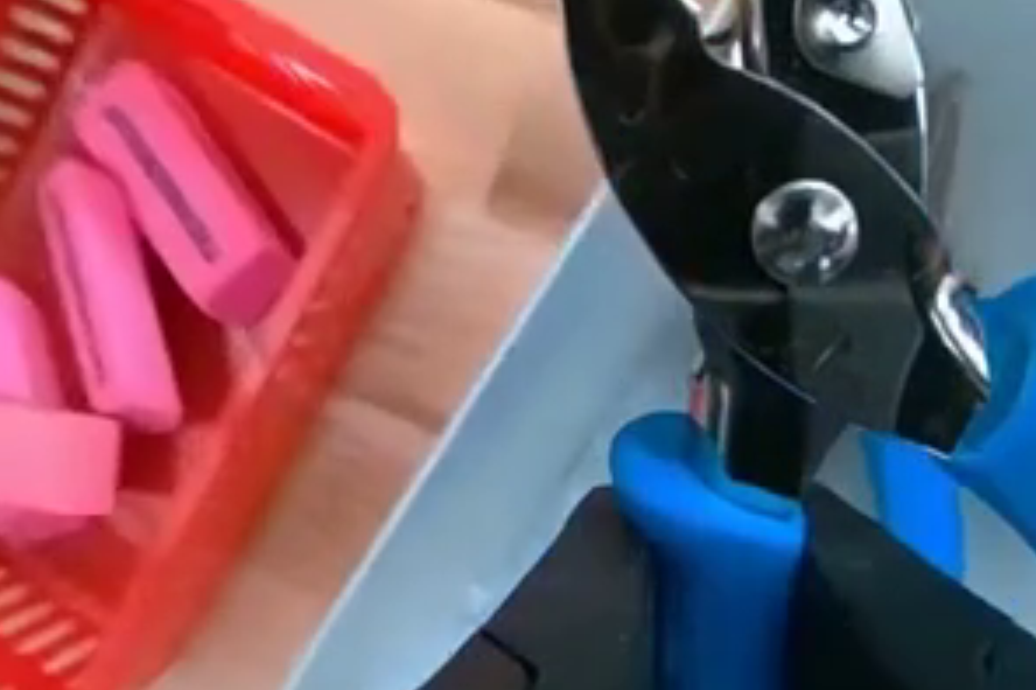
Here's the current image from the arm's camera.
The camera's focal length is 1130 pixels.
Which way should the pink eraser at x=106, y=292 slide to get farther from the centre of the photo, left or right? left
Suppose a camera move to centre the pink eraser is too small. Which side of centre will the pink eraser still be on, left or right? left
